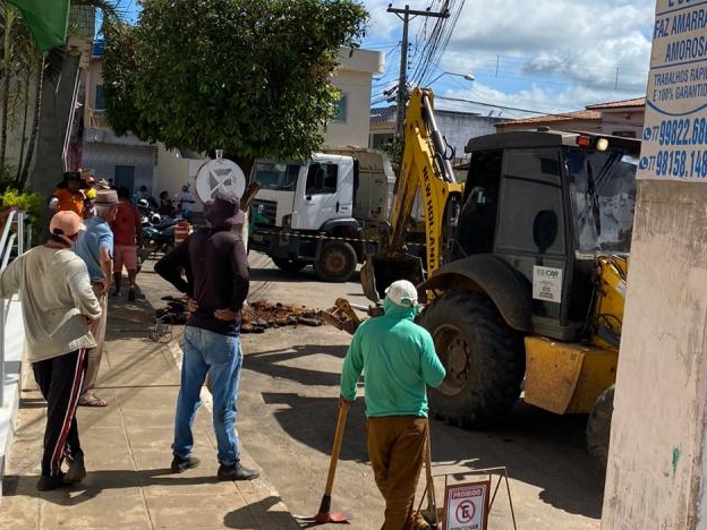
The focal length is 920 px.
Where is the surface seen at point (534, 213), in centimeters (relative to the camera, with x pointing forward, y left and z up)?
(795, -154, 44)

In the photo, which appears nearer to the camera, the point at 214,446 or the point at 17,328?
the point at 214,446

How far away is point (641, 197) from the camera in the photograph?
351 centimetres

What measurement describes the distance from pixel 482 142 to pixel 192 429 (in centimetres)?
390

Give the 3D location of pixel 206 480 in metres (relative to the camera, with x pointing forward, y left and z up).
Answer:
(5.82, 0.93, -1.37)

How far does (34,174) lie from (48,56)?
2.15 m

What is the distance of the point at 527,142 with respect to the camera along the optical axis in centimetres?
800

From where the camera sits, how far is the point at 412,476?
202 inches

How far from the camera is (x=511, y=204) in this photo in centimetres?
824

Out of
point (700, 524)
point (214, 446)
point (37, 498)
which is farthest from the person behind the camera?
point (214, 446)

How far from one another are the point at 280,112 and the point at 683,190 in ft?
33.6

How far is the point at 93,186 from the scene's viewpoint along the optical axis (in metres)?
12.1

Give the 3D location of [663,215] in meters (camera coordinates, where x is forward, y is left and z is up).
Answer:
(3.38, -1.12, 0.18)

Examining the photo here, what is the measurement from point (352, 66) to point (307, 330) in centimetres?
2117

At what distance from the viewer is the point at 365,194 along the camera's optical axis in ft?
79.3

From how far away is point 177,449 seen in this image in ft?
19.4

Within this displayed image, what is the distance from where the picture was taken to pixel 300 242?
19.7 metres

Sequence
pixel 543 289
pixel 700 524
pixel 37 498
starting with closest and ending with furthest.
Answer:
pixel 700 524, pixel 37 498, pixel 543 289

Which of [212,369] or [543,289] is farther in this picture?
[543,289]

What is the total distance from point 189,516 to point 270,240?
588 inches

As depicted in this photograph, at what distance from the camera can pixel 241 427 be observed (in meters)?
8.07

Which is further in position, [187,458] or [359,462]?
[359,462]

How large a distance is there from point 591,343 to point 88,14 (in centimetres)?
1095
